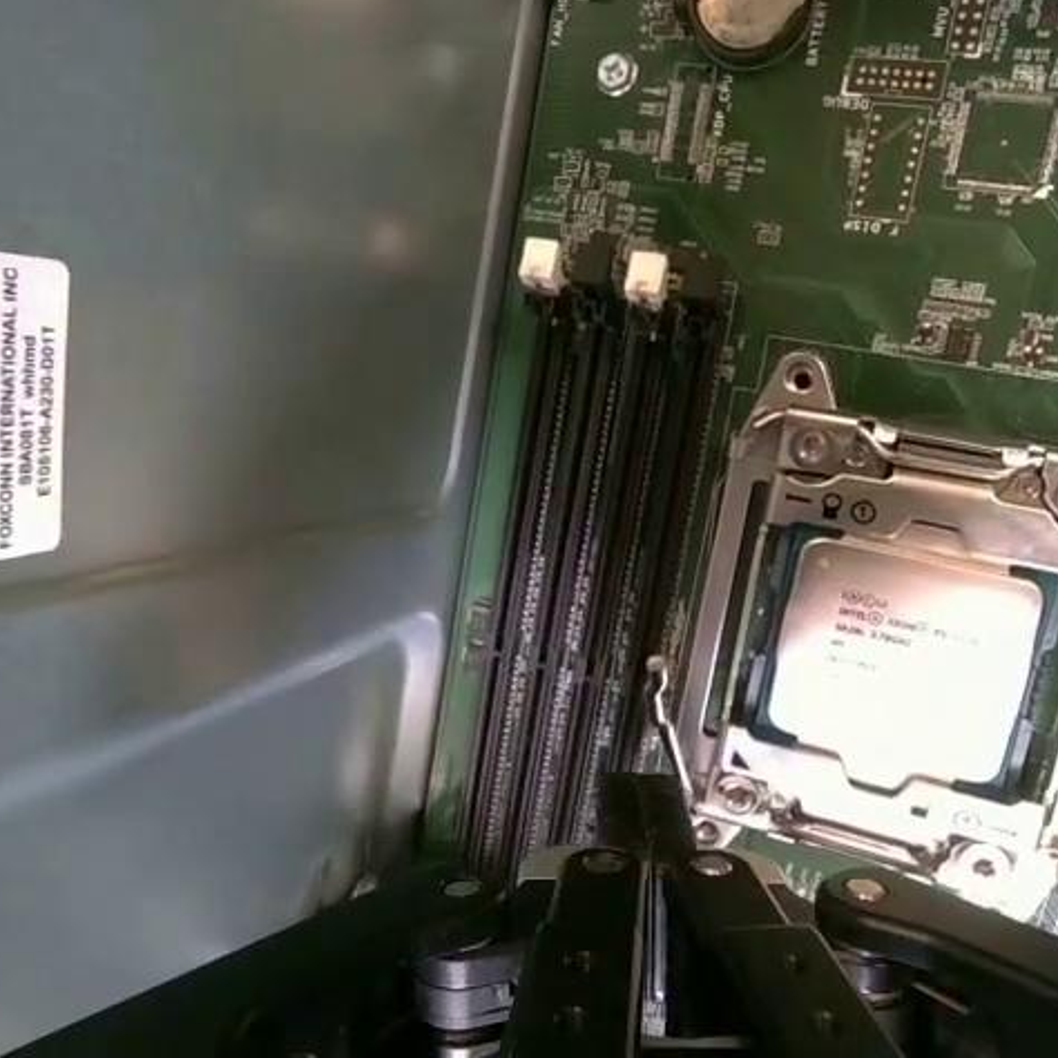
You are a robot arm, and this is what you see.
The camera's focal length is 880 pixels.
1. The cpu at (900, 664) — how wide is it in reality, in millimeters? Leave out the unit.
43
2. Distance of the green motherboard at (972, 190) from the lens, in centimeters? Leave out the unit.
15.5
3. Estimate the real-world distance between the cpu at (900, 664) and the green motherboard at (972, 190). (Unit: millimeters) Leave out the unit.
85
